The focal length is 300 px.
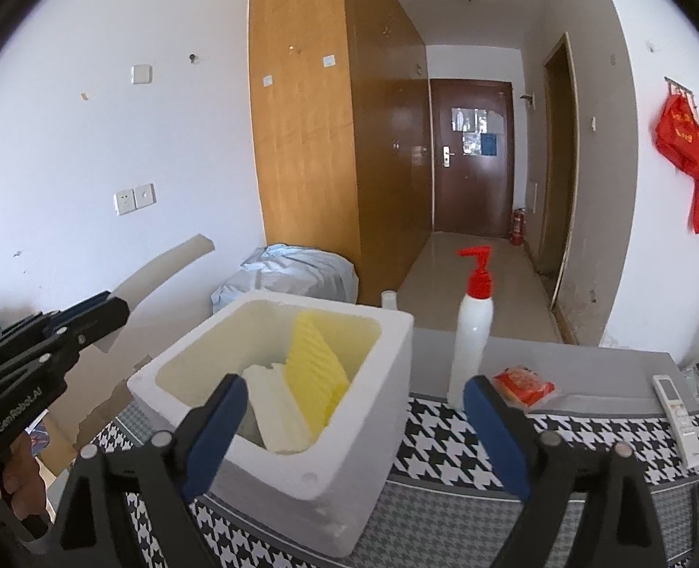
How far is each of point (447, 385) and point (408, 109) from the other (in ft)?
7.85

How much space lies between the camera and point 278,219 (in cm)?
156.8

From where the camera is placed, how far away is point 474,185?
3267 mm

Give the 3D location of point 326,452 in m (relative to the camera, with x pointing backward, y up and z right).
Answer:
(-0.126, -0.082, -0.012)

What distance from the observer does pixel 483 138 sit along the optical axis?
9.746ft

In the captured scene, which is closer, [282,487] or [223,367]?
[282,487]

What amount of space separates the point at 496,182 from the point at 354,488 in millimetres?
3749

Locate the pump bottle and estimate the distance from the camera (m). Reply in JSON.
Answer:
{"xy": [472, 340], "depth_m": 0.284}

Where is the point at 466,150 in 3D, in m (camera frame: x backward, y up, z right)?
(-3.123, 1.653, 1.413)

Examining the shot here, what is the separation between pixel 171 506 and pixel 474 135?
382.4 centimetres

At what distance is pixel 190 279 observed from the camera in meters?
1.19

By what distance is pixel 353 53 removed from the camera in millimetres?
1079

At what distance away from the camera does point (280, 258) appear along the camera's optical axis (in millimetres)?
1505

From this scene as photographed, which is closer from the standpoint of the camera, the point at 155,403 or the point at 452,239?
the point at 155,403

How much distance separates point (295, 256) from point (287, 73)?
970mm

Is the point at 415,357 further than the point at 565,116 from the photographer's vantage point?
No

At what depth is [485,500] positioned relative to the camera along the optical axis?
0.21 m

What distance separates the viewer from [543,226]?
218.5cm
